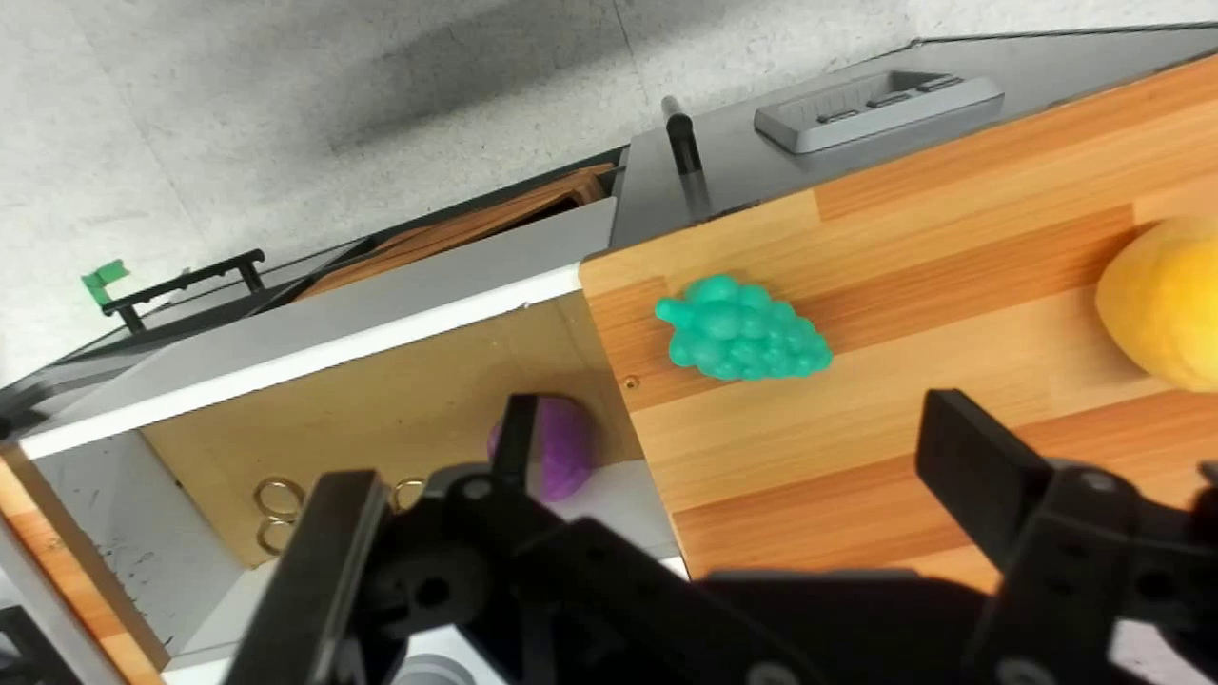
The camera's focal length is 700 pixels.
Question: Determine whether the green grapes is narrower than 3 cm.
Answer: no

